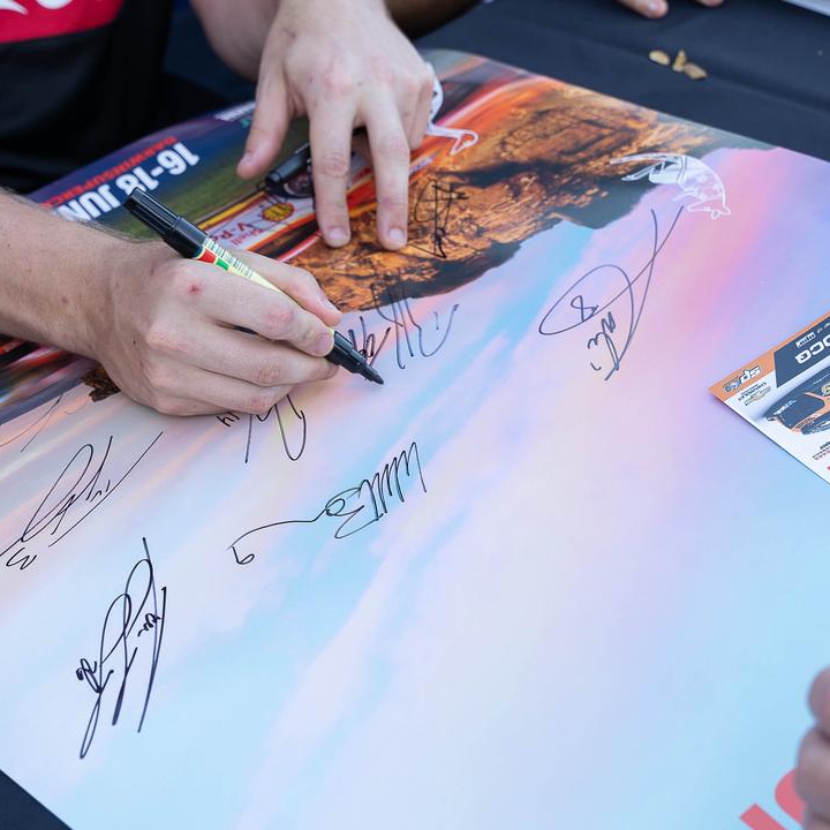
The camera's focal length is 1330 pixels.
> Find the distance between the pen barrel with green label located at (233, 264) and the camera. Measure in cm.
Approx. 56cm
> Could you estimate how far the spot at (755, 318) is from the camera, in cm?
Approx. 57cm
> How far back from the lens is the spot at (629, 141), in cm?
Approx. 68cm
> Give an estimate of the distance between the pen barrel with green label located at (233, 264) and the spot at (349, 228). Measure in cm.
Approx. 11cm
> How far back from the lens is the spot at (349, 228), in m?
Approx. 0.66m
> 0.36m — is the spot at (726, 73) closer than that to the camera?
No
